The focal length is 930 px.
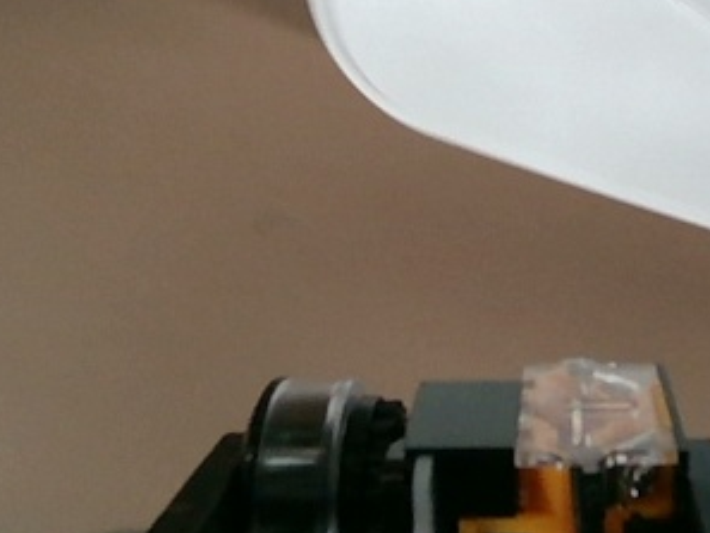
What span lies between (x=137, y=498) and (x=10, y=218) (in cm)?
19.9

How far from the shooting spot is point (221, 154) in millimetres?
496

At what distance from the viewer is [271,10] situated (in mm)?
454

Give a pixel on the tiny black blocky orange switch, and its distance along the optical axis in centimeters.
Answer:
(543, 531), 13.2 centimeters

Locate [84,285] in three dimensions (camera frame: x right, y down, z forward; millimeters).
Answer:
(-143, 8, 542)

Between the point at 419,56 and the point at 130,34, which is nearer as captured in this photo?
the point at 419,56

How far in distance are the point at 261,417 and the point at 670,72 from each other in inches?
8.38

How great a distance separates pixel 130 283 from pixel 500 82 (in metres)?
0.295

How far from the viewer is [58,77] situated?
18.88 inches

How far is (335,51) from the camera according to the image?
1.015 feet

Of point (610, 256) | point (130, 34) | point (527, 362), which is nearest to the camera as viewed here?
point (130, 34)

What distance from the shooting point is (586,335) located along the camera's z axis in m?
0.541

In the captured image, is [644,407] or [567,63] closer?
[644,407]

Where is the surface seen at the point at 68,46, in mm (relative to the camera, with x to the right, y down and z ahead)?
(-137, -108, 471)

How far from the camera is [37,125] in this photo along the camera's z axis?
0.494m

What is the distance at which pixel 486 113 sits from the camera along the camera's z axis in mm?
314

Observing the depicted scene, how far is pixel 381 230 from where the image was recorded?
1.684 feet

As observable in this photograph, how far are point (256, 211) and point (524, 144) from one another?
8.72 inches
